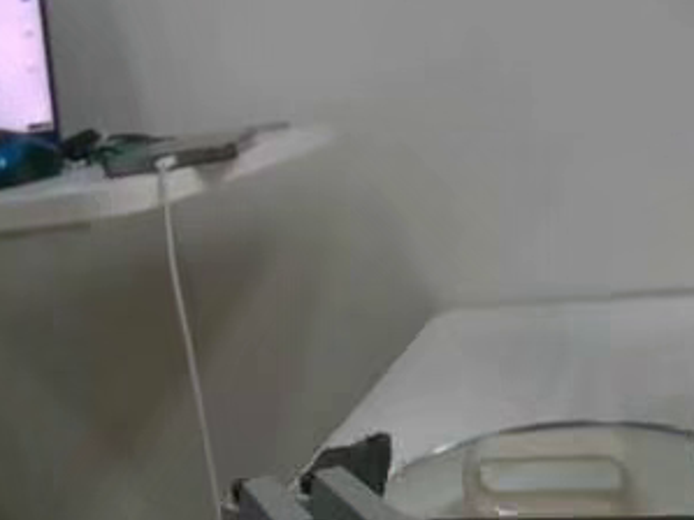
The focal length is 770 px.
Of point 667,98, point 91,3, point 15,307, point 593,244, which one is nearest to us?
point 667,98

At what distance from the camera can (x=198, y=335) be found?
0.960 m

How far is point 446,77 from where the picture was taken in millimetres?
756

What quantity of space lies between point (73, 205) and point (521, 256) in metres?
0.456

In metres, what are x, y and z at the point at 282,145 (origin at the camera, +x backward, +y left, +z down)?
(-0.634, 0.049, -0.091)

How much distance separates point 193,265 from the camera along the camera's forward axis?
36.82 inches

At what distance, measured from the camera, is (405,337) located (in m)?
0.854

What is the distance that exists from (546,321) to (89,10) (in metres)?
0.597

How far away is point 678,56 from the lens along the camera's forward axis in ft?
2.168

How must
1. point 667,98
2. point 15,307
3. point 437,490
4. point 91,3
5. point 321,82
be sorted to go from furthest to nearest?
point 15,307
point 91,3
point 321,82
point 667,98
point 437,490

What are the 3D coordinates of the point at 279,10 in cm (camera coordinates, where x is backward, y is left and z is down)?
(-80.9, 6.5, -25.4)

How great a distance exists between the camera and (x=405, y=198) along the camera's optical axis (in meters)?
0.809

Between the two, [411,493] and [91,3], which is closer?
[411,493]

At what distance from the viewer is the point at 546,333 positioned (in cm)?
68.2

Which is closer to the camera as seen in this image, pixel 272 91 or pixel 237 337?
pixel 272 91

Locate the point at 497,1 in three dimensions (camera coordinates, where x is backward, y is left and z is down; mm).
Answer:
(-716, -143, -247)

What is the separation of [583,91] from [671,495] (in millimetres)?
425

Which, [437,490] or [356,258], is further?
[356,258]

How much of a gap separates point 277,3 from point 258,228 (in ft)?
0.791

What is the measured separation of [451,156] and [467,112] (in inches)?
1.90

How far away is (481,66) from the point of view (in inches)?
29.10

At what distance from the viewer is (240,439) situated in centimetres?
97.9
